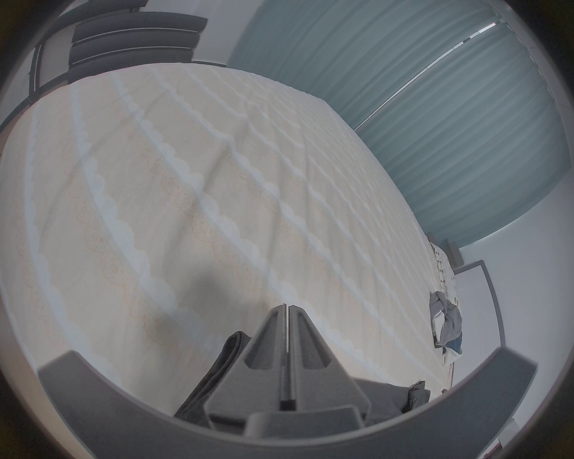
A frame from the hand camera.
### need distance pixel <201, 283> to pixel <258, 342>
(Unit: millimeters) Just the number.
71

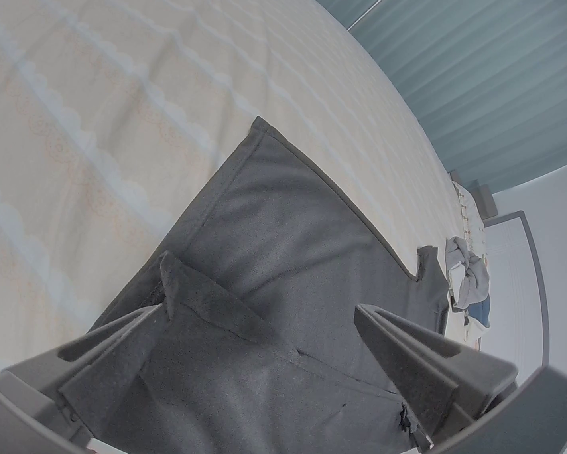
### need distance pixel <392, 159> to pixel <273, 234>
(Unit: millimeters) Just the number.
409

